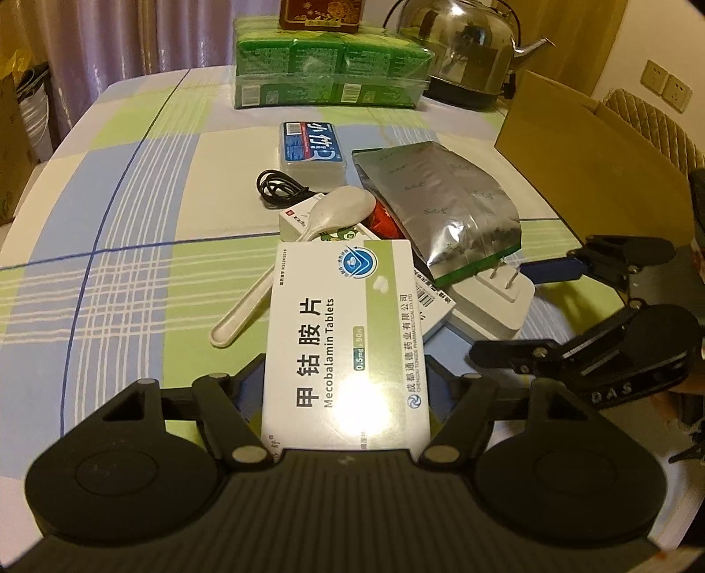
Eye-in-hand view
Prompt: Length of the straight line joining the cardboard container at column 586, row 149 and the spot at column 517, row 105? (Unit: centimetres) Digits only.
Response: 12.3

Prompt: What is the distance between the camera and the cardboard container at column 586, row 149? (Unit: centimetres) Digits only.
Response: 26.8

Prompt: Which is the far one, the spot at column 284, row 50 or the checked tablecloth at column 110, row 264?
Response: spot at column 284, row 50

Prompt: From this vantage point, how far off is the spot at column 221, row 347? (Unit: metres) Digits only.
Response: 0.179

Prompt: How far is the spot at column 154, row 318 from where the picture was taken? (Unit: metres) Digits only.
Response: 0.182

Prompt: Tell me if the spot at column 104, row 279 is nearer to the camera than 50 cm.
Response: Yes.

